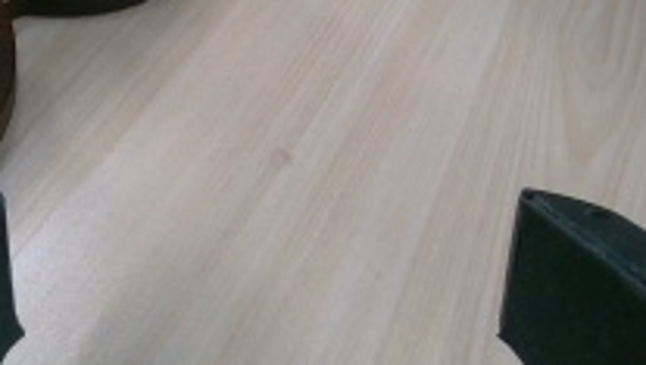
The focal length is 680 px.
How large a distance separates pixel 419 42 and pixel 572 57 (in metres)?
0.062

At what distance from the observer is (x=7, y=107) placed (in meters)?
0.154

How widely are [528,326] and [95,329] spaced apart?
88 mm

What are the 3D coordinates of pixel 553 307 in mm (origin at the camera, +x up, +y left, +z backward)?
(-16, -28, -92)

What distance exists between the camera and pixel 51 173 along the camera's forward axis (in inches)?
6.17

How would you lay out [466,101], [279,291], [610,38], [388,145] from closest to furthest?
[279,291] → [388,145] → [466,101] → [610,38]

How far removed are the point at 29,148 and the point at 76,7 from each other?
0.050m

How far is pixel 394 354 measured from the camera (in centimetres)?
16.5

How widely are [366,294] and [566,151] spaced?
0.097 metres

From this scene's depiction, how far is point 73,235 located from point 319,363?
6.4 cm

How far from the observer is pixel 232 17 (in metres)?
0.212

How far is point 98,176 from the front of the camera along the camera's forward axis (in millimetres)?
161

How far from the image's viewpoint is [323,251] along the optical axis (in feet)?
0.572

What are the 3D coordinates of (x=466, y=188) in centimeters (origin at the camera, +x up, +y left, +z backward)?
(-0.2, -4.0, -20.6)

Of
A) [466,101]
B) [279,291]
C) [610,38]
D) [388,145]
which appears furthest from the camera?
[610,38]

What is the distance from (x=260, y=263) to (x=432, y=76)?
0.321 ft

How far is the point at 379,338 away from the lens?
0.166 metres

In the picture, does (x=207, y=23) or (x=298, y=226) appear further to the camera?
(x=207, y=23)

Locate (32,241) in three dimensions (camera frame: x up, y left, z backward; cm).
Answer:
(-1.4, 6.6, -14.5)

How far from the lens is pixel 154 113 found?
17.9 centimetres

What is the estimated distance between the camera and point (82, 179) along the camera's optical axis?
159mm

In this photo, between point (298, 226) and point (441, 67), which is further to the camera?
point (441, 67)

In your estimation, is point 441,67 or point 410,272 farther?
point 441,67
